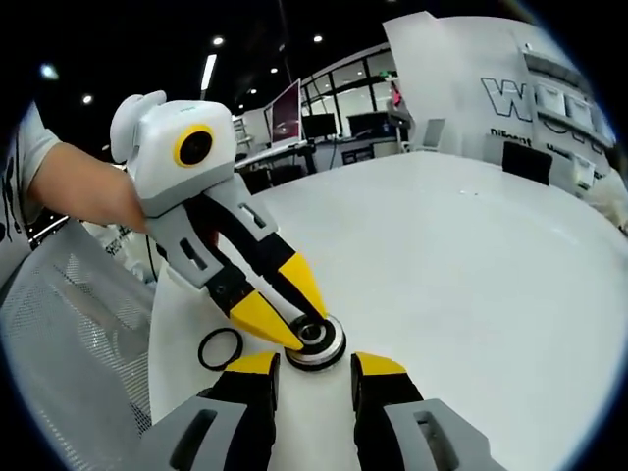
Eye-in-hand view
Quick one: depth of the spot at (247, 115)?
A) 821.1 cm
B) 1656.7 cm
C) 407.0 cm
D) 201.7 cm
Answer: C
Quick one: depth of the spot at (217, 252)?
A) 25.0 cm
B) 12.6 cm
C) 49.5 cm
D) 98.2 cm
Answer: B
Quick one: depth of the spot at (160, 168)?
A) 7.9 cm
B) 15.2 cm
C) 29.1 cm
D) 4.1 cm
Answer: A
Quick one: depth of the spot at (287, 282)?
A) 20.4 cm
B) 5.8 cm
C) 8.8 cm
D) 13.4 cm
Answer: D
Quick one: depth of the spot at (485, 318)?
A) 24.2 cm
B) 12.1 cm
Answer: B
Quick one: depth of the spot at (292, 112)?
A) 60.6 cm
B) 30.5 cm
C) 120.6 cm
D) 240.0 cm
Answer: A
